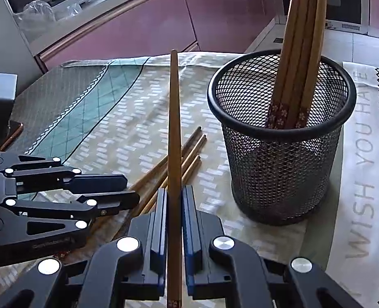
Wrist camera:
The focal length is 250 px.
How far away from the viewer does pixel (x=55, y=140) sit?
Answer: about 324 millimetres
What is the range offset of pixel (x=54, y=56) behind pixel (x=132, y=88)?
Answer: about 249 millimetres
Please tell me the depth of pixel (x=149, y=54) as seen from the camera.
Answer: about 920 millimetres
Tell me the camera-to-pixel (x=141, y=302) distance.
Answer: about 159 millimetres
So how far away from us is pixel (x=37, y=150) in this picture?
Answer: about 320 millimetres
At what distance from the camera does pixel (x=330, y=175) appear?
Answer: about 190 millimetres
